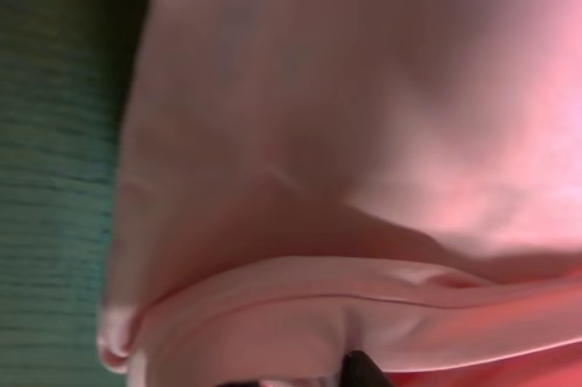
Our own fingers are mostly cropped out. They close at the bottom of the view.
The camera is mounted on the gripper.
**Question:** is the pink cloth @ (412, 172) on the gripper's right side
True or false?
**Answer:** True

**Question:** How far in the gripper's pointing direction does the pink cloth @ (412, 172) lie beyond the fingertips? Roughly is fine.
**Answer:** Only counting the approach direction, the pink cloth @ (412, 172) is forward of the fingertip plane by 4 centimeters.

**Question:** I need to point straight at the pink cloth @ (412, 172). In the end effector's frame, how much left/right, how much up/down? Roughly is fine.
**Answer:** The in-plane displacement from the gripper axis to the pink cloth @ (412, 172) amounts to 3 centimeters right and 4 centimeters up.

